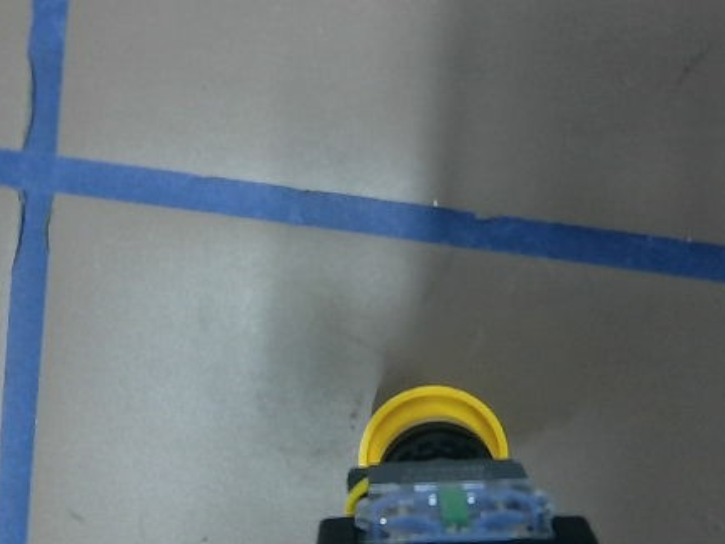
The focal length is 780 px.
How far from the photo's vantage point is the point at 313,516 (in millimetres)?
231

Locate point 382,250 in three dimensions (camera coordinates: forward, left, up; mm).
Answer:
(220, -6, 6)

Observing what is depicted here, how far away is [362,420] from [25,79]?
13.3cm

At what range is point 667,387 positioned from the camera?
22.0cm

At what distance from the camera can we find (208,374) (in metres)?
0.227

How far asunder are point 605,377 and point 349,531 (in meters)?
0.106

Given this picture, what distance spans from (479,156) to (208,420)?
0.109 m

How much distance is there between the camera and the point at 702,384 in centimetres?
21.9

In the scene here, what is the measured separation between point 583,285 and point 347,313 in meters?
0.067

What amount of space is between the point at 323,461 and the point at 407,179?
0.279 ft

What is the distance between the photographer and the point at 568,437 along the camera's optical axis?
22.3cm

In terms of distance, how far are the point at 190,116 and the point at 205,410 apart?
0.084m

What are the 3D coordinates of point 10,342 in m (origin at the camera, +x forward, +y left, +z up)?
(0.229, 0.101, -0.020)

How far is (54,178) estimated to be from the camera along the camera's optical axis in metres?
0.223

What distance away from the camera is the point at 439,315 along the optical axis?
0.221 meters

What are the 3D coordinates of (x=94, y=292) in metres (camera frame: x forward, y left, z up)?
(0.226, 0.076, -0.006)

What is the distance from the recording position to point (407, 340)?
223mm

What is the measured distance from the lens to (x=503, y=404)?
0.224 metres
